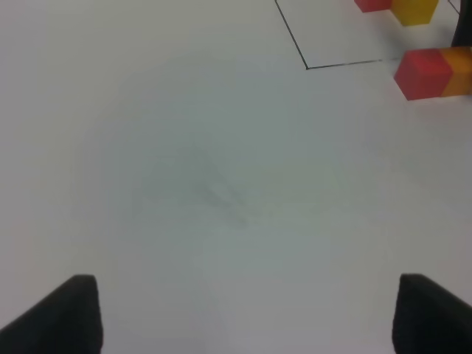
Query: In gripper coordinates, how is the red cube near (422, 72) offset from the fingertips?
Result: 7 in to the right, then 0 in up, then 13 in forward.
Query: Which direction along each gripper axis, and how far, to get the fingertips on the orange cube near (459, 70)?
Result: 8 in to the right, then 0 in up, then 14 in forward.
